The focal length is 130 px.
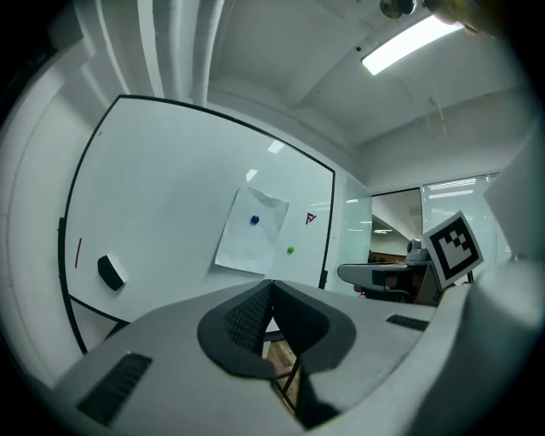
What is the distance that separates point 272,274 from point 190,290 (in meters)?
0.309

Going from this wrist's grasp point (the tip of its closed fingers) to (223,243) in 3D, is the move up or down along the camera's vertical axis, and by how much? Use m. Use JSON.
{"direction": "down", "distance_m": 0.031}

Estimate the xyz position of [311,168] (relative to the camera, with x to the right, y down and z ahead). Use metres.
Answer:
(0.197, -0.258, 0.619)

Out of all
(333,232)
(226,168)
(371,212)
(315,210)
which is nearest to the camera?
(226,168)

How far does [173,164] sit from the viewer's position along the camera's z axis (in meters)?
0.351

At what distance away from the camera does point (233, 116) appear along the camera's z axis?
117.8cm

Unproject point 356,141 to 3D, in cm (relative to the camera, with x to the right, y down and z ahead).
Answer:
(177.1, -162.8, 220.9)

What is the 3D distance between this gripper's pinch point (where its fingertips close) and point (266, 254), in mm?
389

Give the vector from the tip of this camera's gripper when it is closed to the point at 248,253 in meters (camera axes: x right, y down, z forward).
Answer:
(-0.098, 0.075, 0.346)

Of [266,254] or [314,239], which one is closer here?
[266,254]

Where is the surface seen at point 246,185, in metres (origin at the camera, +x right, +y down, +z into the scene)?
(-0.098, -0.124, 0.466)

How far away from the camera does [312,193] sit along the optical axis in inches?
24.09

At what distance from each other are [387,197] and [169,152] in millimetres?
3100

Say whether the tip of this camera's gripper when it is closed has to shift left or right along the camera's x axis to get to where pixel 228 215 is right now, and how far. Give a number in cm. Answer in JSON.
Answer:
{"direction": "left", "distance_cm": 16.1}

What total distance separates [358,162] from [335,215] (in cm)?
159.7

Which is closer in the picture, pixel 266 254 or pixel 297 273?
pixel 266 254

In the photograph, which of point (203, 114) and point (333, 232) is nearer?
point (203, 114)

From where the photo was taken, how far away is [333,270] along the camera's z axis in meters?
1.572

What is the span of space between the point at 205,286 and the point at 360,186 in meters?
2.596

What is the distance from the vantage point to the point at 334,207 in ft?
5.418

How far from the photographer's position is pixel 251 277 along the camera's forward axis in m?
0.460

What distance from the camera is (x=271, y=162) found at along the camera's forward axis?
0.517m

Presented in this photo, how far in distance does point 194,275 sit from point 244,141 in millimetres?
531

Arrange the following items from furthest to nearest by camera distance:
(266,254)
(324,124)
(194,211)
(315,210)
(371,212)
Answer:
(371,212) > (324,124) > (315,210) > (266,254) > (194,211)

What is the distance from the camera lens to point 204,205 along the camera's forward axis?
398 mm

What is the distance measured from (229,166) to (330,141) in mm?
2166

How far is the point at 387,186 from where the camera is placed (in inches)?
72.31
